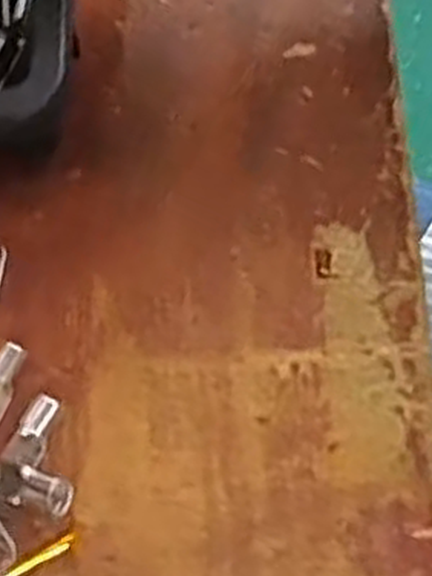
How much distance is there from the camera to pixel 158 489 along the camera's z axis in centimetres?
31.9

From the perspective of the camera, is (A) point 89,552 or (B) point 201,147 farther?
(B) point 201,147

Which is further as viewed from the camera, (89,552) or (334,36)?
(334,36)

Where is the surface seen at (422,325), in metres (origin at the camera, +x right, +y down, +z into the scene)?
(0.070, 0.012, 0.330)

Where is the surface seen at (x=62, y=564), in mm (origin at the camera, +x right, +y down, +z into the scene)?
(-48, 86, 314)

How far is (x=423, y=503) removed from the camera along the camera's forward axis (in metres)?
0.313

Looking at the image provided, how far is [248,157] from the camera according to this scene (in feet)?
1.151

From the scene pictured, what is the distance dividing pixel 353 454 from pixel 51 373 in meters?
0.103

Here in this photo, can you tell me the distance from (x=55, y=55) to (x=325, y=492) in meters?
0.162

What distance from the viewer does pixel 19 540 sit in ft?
1.043

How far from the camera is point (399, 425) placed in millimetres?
320

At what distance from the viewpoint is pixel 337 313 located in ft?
1.090

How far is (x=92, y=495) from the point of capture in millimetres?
320

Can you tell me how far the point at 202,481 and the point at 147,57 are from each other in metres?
0.158

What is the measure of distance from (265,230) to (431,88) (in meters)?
0.771

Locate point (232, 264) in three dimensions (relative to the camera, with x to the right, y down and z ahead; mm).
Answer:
(6, -9, 340)

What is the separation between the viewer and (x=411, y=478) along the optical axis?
31.5 centimetres

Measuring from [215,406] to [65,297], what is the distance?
0.064 m

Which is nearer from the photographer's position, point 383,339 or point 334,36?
point 383,339

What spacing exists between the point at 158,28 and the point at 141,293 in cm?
10.6

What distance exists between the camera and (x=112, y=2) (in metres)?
0.372
